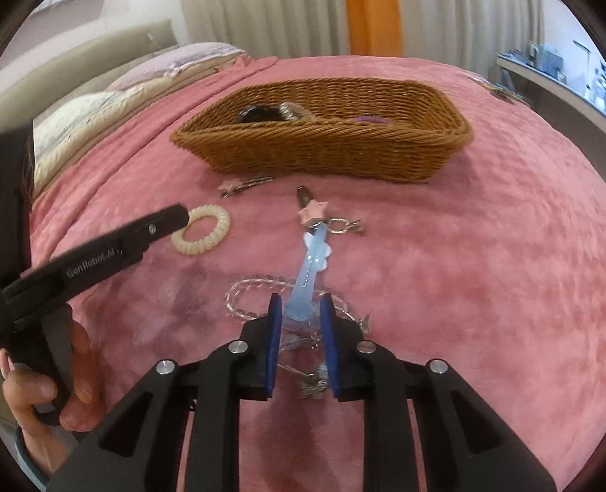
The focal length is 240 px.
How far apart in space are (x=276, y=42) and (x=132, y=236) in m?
2.08

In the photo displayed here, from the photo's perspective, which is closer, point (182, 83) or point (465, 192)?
point (465, 192)

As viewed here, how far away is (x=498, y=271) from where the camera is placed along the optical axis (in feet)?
0.41

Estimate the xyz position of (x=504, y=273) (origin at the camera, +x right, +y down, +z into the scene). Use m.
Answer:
(0.140, 0.019, 0.121)

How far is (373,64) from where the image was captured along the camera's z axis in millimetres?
701

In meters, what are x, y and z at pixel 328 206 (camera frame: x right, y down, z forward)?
(0.020, -0.030, 0.183)

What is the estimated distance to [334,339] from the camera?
8.3 centimetres

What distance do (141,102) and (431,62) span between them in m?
1.30

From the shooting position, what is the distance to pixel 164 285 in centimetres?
15.5

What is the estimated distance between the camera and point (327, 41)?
1319 millimetres

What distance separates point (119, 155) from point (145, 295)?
0.42 metres

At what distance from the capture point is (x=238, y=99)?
29.1cm

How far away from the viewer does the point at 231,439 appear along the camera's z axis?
0.04 m

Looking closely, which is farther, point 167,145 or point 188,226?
point 167,145

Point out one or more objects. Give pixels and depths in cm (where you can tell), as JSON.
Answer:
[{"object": "butterfly charm chain", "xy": [315, 388]}, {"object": "pink star clip", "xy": [313, 212], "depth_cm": 16.7}, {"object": "small silver ring clasp", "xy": [344, 225]}, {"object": "light blue hair clip", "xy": [309, 272], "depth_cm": 14.4}, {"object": "cream spiral hair tie", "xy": [202, 229]}, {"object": "clear bead bracelet", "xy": [245, 299]}]

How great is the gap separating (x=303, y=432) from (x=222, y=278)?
0.11m

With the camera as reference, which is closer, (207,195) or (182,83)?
(207,195)

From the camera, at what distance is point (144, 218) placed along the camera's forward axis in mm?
125
